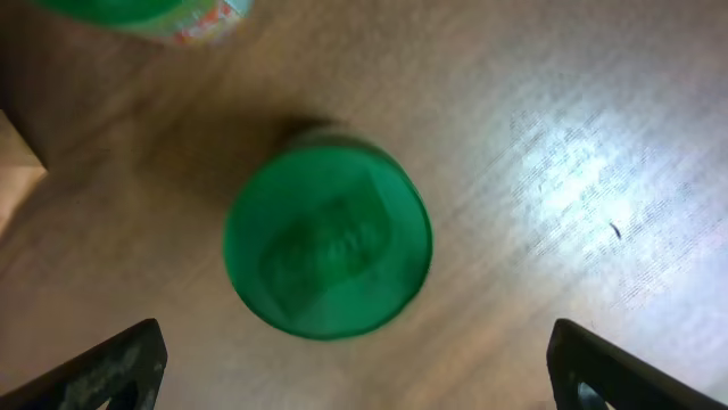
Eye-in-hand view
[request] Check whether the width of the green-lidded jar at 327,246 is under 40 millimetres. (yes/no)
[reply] no
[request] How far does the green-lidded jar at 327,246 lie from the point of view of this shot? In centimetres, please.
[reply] 11.4 centimetres
